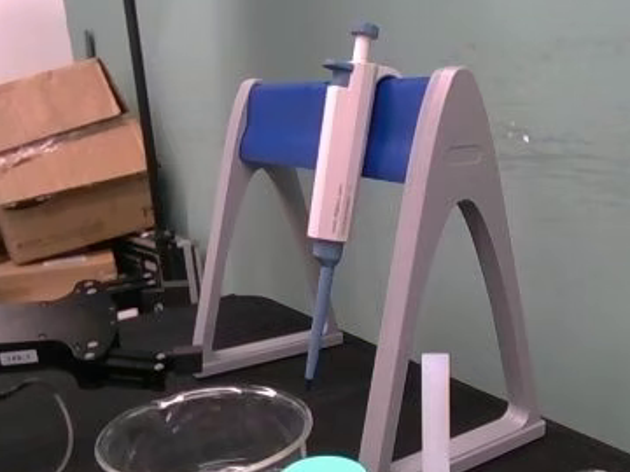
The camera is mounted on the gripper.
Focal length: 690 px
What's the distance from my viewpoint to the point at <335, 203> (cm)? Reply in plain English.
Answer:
About 46.8 centimetres.
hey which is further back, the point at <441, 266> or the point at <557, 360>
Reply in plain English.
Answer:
I think the point at <441, 266>.
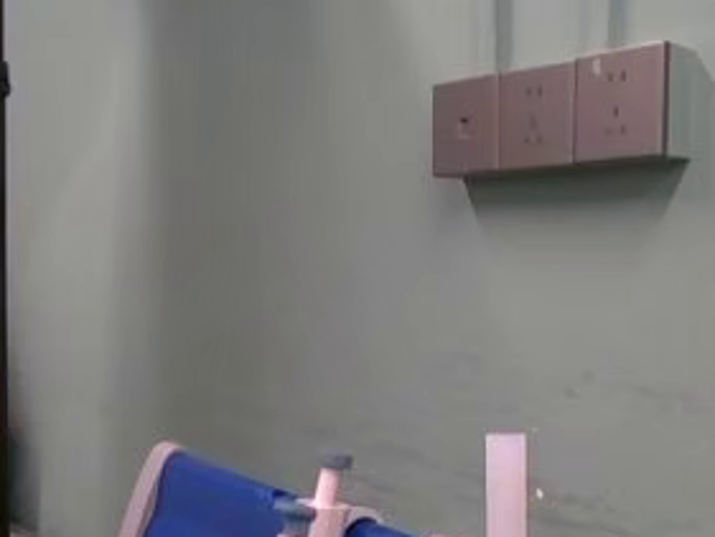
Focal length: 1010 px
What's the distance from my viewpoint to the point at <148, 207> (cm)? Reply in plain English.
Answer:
About 145.7 centimetres.
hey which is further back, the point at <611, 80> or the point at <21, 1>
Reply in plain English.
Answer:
I think the point at <21, 1>.
